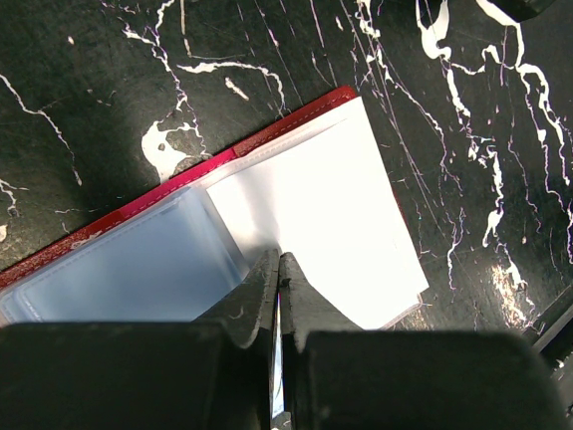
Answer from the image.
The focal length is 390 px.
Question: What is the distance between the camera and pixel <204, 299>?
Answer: About 14.0 centimetres

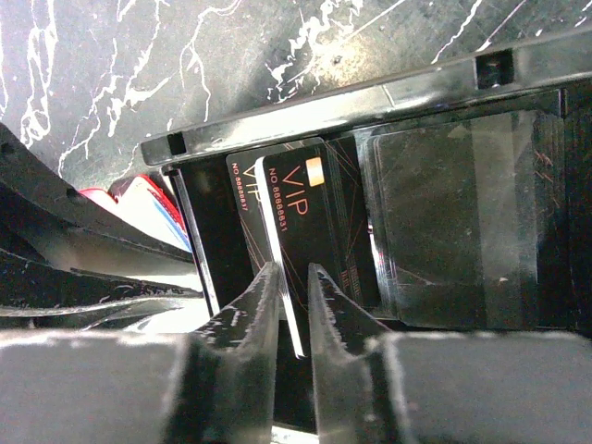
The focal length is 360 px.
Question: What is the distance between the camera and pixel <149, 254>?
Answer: About 18.4 centimetres

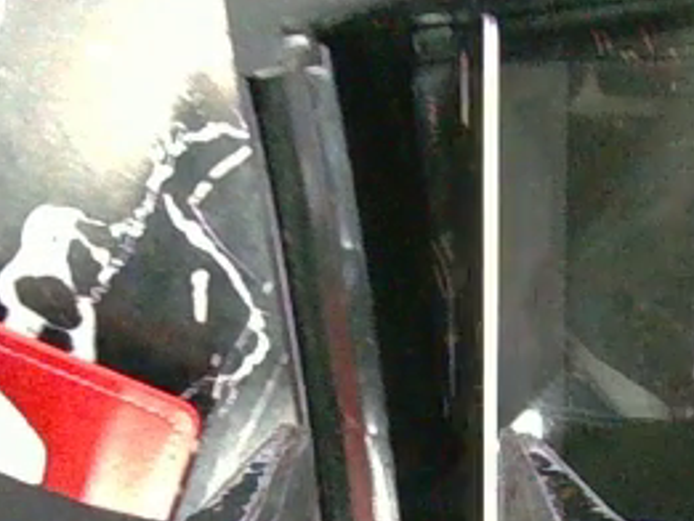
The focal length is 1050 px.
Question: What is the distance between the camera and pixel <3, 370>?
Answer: About 22.2 centimetres

